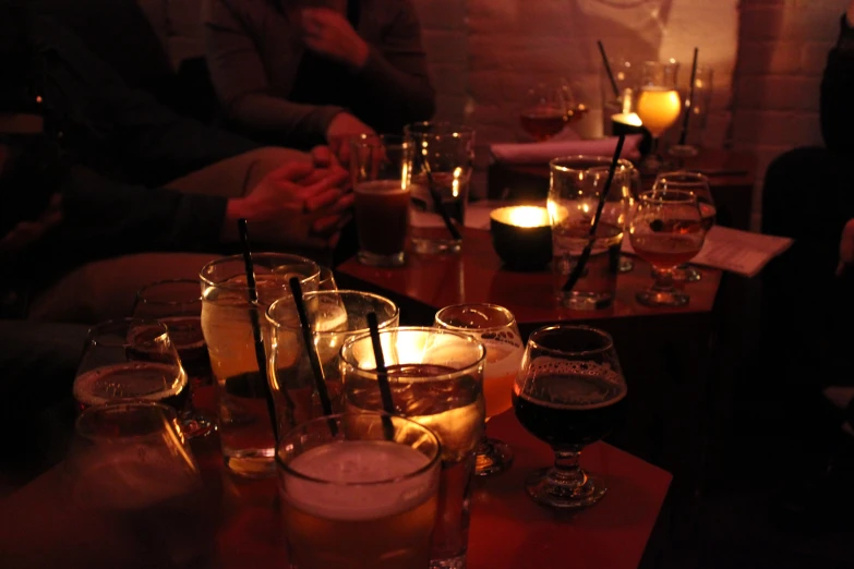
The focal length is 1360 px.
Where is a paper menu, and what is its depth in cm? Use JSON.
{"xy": [734, 250], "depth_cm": 134.3}
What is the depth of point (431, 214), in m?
1.404
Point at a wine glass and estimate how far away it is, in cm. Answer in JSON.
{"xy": [569, 407], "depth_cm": 86.6}
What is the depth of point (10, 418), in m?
1.182
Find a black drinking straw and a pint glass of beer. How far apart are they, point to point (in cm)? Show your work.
Black drinking straw: at (257, 326), depth: about 87.5 cm
Pint glass of beer: at (434, 406), depth: about 79.6 cm
Offset in the image plane: about 12.1 cm
Depth offset = 87.5 - 79.6 = 7.9 cm
Total distance = sqrt(offset in the image plane^2 + depth offset^2) = sqrt(12.1^2 + 7.9^2) = 14.5 cm
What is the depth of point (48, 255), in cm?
141.5
